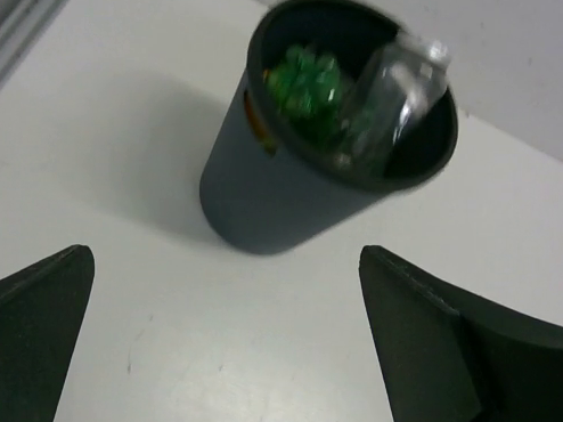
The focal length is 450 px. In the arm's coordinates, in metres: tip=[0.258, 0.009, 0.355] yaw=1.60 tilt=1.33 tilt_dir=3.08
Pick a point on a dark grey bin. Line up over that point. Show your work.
Dark grey bin: pixel (319, 154)
Spot straight below the gripper: (129, 359)
Offset right in the picture ≈ 0.099 m
Offset up in the picture ≈ 0.118 m
Picture right, in the arm's axes = (cos(yaw), sin(yaw)) = (cos(1.60), sin(1.60)) = (-0.029, 1.000)
Picture up, in the arm's axes = (-sin(yaw), cos(yaw)) = (-1.000, -0.029)
Move = offset right · picture right + offset up · picture up = 0.099 · (-0.029, 1.000) + 0.118 · (-1.000, -0.029) = (-0.121, 0.096) m
New position = tip + move = (0.258, 0.009) + (-0.121, 0.096) = (0.137, 0.105) m
Length of the move = √((-0.121)² + 0.096²) = 0.154 m
Lined up to begin with (within 0.02 m)? 0.154 ≥ 0.02, so no
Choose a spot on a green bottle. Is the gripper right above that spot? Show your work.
Green bottle: pixel (307, 89)
Spot straight below the gripper: (129, 359)
Offset right in the picture ≈ 0.090 m
Offset up in the picture ≈ 0.167 m
Picture right, in the arm's axes = (cos(yaw), sin(yaw)) = (cos(1.60), sin(1.60)) = (-0.029, 1.000)
Picture up, in the arm's axes = (-sin(yaw), cos(yaw)) = (-1.000, -0.029)
Move = offset right · picture right + offset up · picture up = 0.090 · (-0.029, 1.000) + 0.167 · (-1.000, -0.029) = (-0.170, 0.085) m
New position = tip + move = (0.258, 0.009) + (-0.170, 0.085) = (0.088, 0.094) m
Length of the move = √((-0.170)² + 0.085²) = 0.190 m
Lined up (within 0.02 m)? 0.190 ≥ 0.02, so no
